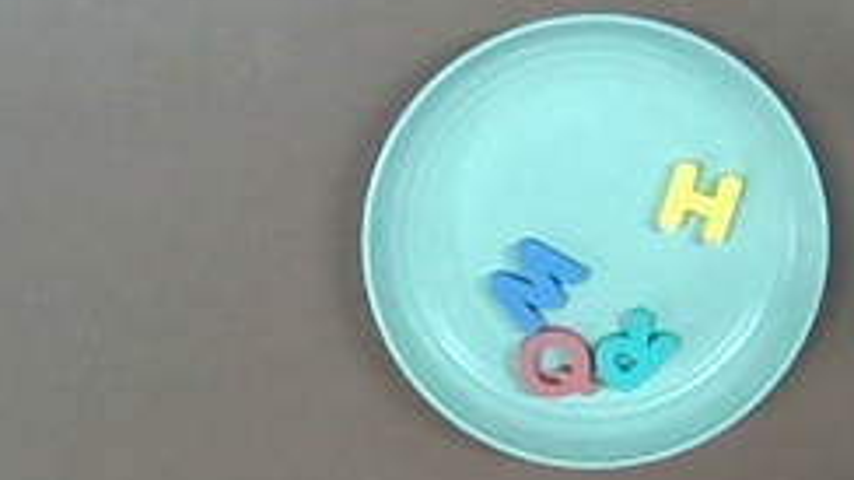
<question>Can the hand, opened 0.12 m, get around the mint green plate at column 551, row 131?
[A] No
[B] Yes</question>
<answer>A</answer>
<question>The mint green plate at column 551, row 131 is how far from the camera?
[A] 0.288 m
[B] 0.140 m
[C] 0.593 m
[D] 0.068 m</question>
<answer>C</answer>
